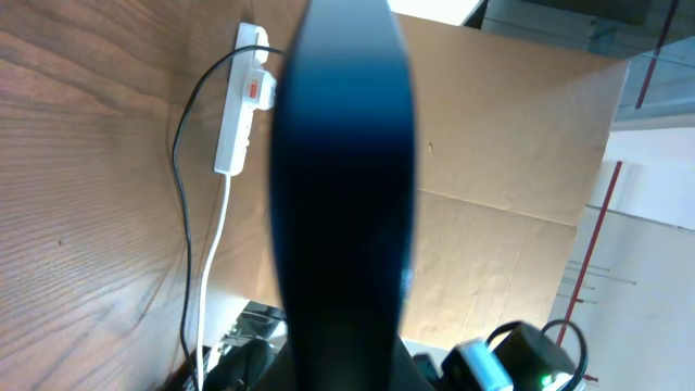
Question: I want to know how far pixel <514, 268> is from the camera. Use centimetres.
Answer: 93.2

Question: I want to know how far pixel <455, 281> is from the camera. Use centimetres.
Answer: 94.7

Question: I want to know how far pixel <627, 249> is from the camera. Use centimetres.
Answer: 304.8

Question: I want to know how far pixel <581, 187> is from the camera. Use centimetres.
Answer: 87.8

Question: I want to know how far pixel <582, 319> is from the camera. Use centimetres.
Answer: 315.0

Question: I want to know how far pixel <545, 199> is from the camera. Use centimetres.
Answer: 89.7

